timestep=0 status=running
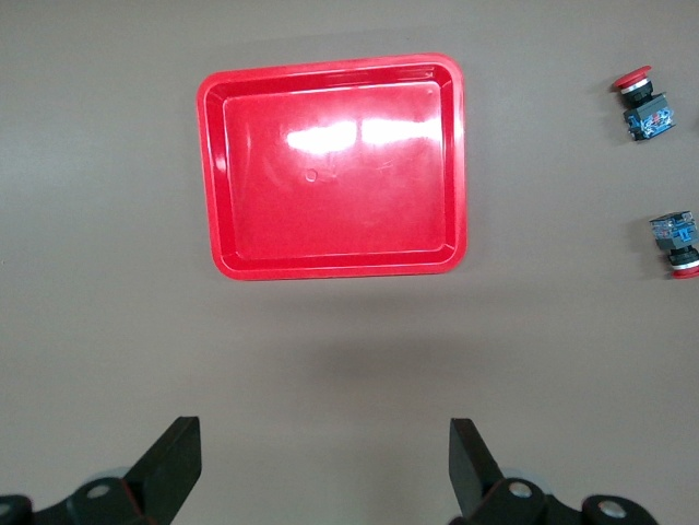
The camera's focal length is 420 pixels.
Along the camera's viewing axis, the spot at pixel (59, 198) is 60 cm out.
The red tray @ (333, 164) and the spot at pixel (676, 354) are 51 cm apart.
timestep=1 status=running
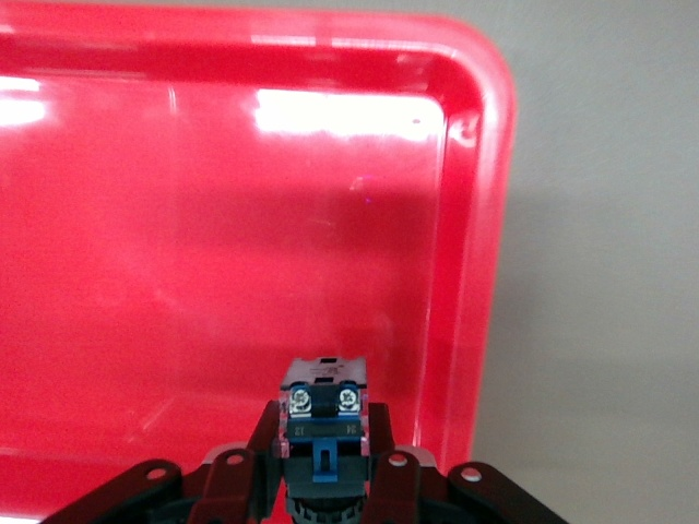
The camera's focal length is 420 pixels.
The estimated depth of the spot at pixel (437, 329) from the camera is 21 cm.
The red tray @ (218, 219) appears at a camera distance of 21 cm.
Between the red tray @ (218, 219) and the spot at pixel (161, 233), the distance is 3 cm.
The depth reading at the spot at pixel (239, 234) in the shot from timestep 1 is 21 cm.
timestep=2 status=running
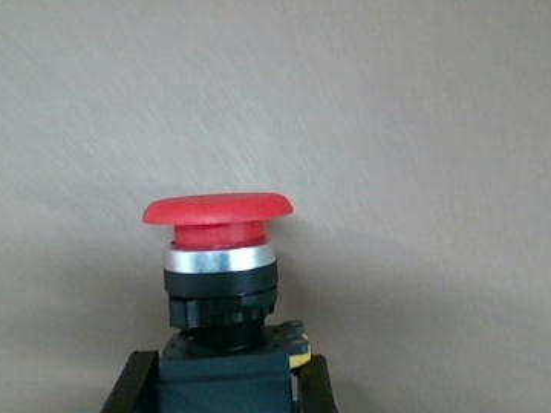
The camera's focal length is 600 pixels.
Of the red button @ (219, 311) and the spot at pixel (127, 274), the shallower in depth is the red button @ (219, 311).
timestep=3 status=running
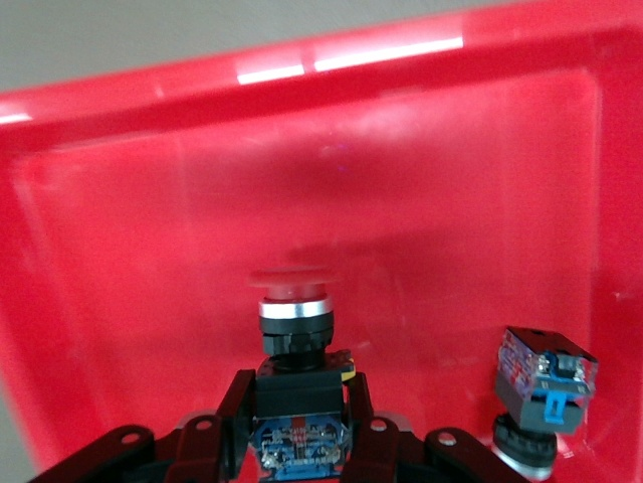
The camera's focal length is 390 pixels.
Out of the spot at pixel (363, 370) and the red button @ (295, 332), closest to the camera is the red button @ (295, 332).
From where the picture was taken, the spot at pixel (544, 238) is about 19 cm away.
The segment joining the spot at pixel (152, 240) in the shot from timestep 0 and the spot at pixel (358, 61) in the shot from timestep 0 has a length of 37 cm.
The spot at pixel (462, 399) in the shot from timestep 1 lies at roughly 20 cm from the camera.
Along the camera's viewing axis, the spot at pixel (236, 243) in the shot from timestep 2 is 15 cm out.
